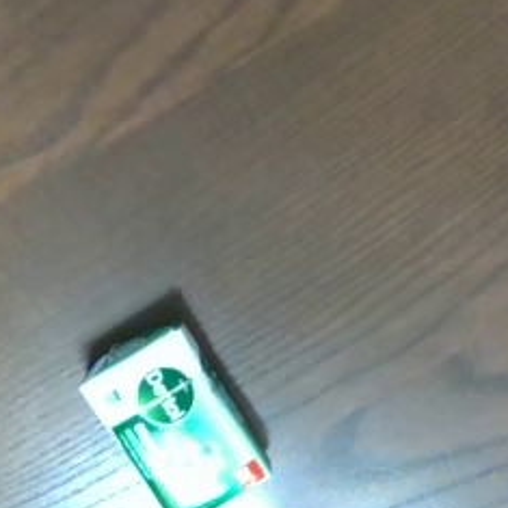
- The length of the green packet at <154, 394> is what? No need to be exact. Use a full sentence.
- The real-world length of the green packet at <154, 394> comes to approximately 9 cm.
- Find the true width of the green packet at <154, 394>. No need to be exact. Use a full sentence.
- The green packet at <154, 394> is approximately 5 cm in width.
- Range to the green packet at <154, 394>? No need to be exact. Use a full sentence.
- The distance from the camera to the green packet at <154, 394> is 33 cm.
